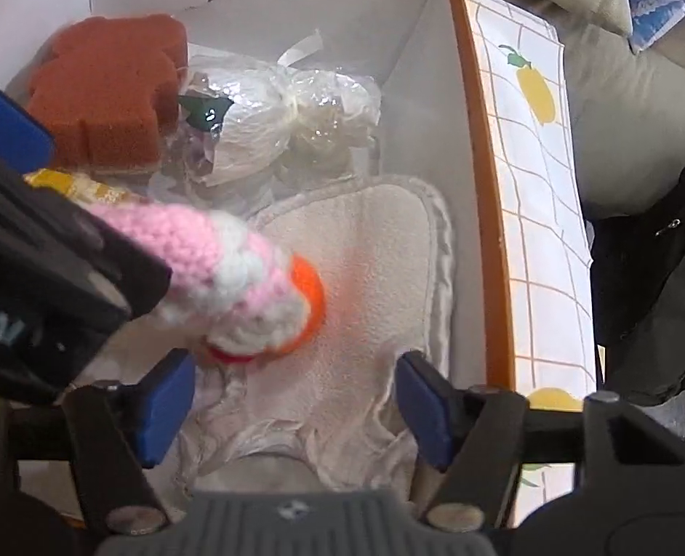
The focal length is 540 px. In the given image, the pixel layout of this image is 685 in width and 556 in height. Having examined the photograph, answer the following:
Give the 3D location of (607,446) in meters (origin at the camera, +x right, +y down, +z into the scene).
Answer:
(0.041, 0.026, 0.074)

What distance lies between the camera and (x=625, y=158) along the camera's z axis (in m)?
0.719

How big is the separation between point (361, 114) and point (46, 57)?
0.187 m

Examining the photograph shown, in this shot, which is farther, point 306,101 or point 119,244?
point 306,101

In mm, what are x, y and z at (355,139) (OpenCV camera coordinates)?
(8, -72, 280)

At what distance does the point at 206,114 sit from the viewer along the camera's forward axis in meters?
0.234

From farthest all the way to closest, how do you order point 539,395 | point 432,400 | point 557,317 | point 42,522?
point 557,317 → point 539,395 → point 432,400 → point 42,522

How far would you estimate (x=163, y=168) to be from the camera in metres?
0.242

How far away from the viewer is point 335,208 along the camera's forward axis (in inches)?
10.48

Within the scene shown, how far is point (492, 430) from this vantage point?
8.5 centimetres

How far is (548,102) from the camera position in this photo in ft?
1.548

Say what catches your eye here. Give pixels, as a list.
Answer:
- orange crocheted ball (310,300)

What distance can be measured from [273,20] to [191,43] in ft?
0.198

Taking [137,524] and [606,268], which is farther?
[606,268]

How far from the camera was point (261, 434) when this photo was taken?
20.1 centimetres

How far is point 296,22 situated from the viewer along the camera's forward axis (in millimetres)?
318

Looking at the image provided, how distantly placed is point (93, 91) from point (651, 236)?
0.745 meters

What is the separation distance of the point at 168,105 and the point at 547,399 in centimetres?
26.2
